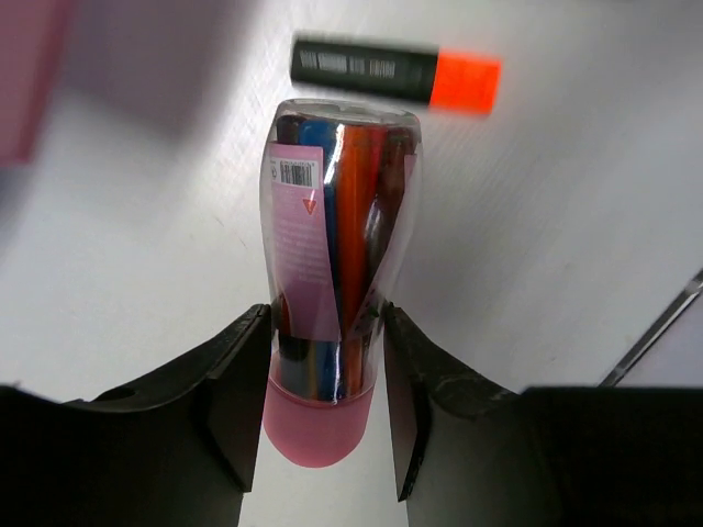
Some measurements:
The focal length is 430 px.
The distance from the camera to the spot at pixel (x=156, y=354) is 27.8 centimeters.
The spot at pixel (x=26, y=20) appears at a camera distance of 13.7 centimeters.
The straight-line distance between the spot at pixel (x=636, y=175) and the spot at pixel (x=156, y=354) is 30.7 centimeters.
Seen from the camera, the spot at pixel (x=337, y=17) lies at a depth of 22.2 centimeters.
